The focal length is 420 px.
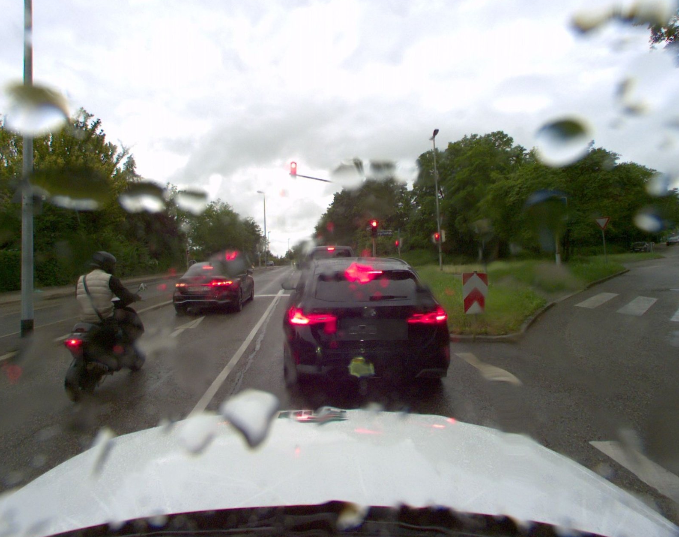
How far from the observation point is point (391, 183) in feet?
195

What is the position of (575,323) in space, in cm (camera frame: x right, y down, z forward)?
(465, 106, 874)

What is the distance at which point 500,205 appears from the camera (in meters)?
19.9

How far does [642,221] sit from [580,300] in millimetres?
57914

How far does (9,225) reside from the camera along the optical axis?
67.1 ft

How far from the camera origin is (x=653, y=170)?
2380 inches

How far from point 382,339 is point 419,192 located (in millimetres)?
48835

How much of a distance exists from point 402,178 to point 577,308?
173 ft

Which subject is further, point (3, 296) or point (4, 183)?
point (4, 183)

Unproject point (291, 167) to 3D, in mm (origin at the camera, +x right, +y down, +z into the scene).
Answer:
(-2307, -4680, 19109)

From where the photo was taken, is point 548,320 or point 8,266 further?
point 8,266

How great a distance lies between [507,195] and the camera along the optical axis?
1913 centimetres

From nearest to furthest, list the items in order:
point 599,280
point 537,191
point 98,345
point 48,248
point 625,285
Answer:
point 98,345
point 625,285
point 599,280
point 537,191
point 48,248

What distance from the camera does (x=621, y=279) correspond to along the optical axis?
17890 mm

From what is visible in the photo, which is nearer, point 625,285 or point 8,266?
point 625,285

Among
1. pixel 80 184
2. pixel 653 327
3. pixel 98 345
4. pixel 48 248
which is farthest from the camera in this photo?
pixel 80 184

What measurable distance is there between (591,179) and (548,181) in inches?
79.0

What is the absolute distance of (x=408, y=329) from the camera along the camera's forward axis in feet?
14.1

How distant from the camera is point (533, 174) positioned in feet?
60.3

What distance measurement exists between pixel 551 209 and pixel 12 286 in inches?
959

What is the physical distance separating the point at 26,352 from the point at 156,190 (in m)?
38.5

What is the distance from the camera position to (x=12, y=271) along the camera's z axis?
62.8ft

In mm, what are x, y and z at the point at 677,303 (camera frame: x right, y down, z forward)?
(8293, 813, 11031)
